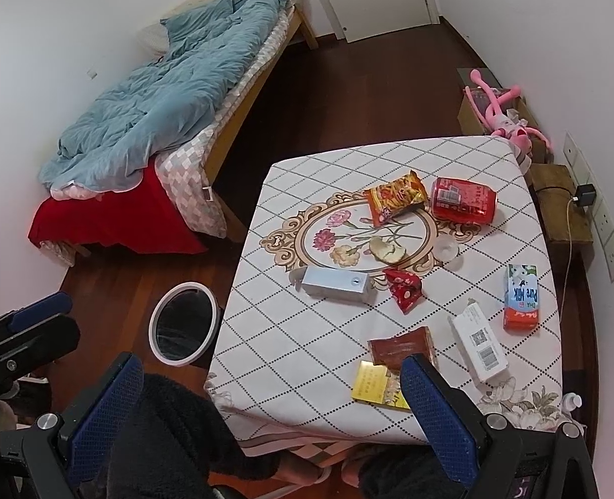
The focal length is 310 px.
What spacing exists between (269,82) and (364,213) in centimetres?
203.5

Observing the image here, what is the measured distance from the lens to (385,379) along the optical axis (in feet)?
1.259

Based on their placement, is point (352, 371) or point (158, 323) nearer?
point (352, 371)

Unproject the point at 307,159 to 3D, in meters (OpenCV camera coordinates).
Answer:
(0.003, -0.214, 0.720)

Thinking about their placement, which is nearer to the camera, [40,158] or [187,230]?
[187,230]

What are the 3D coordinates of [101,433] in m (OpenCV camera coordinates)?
(-0.063, 0.057, 0.068)

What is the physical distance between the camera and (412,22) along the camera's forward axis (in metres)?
1.980

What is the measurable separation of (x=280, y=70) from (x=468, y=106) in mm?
1730

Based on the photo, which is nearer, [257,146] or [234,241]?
[234,241]

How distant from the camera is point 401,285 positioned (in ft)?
1.434

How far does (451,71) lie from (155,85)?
186.3 cm

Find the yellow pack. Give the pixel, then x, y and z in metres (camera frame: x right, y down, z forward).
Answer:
(374,385), at (0.095, 0.181, 0.385)

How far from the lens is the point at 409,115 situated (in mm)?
1382

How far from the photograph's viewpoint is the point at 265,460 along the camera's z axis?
563 mm

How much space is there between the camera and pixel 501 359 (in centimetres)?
32.0

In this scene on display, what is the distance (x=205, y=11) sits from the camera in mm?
1940

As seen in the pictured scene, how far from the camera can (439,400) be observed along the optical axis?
3.17 inches

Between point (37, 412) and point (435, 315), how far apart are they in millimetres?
1428
